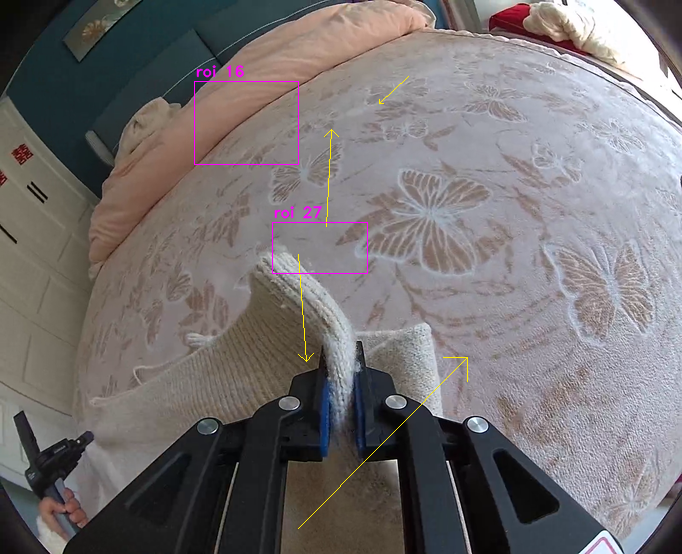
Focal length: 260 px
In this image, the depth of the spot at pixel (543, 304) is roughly 15 cm.
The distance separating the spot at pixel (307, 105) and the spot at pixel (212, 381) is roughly 62 cm.
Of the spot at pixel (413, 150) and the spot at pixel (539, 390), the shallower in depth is the spot at pixel (539, 390).
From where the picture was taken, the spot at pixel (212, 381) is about 19 cm away.
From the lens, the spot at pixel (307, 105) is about 52 cm away.
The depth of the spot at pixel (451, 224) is 21 cm.
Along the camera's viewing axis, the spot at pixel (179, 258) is 39 cm out.
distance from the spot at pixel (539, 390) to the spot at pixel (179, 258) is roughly 50 cm
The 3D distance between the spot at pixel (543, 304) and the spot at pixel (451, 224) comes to 10 cm.
